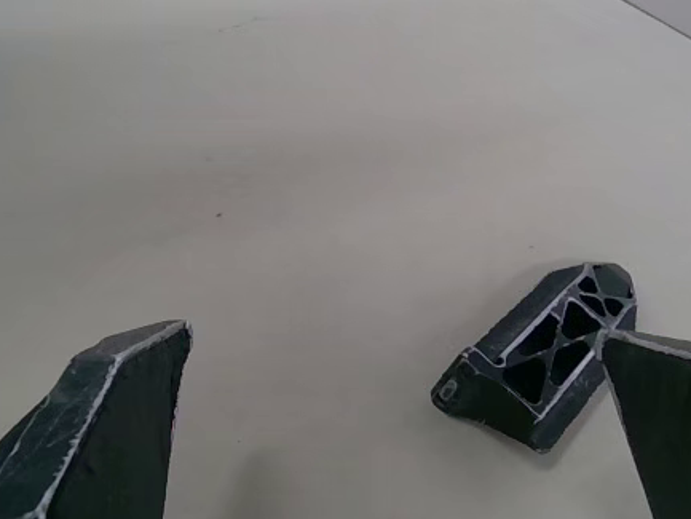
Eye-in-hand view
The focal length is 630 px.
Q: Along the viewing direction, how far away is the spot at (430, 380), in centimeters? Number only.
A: 14.8
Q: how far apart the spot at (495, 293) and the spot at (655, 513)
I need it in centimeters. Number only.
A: 8.6
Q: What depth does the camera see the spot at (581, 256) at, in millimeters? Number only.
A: 181
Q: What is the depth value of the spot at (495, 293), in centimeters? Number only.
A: 16.9
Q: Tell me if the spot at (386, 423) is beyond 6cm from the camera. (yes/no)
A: Yes
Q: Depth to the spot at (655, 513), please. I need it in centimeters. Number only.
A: 8.7
